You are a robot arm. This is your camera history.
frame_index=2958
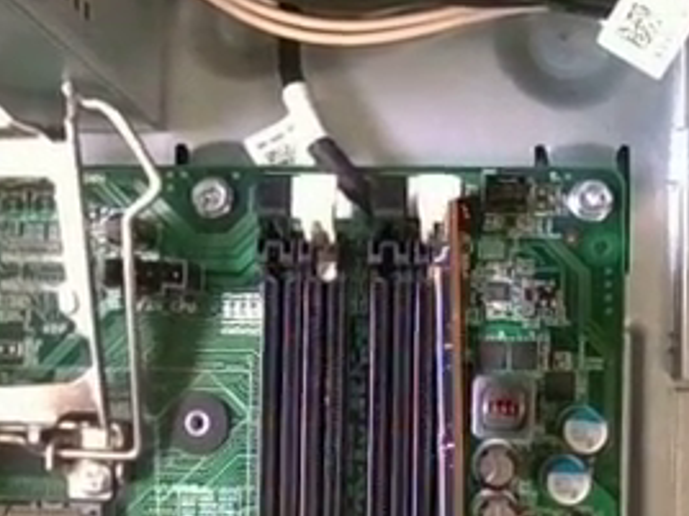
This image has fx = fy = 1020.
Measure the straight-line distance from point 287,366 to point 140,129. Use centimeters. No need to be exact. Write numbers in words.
Six centimetres.

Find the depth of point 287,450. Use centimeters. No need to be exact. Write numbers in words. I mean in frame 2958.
Nineteen centimetres.

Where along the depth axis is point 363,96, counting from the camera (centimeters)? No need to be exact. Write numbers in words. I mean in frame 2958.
Twenty-one centimetres.

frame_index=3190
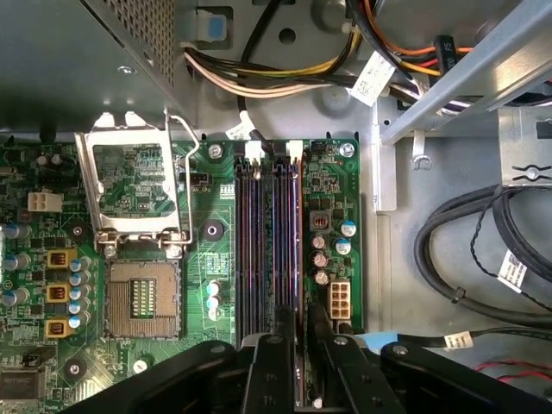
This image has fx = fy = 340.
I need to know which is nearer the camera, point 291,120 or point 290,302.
Point 290,302.

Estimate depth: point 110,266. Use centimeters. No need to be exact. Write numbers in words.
Eighteen centimetres.

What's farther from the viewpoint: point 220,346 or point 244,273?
Point 244,273.

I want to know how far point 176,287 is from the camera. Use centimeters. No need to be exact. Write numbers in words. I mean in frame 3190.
Eighteen centimetres.

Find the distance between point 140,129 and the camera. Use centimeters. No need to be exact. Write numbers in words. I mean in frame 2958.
Twenty-one centimetres.

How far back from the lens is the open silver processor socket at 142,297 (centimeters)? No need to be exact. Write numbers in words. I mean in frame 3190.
Eighteen centimetres.

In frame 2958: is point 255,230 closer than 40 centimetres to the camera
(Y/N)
Y.

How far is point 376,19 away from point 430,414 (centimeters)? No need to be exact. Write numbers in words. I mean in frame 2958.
Eight centimetres.

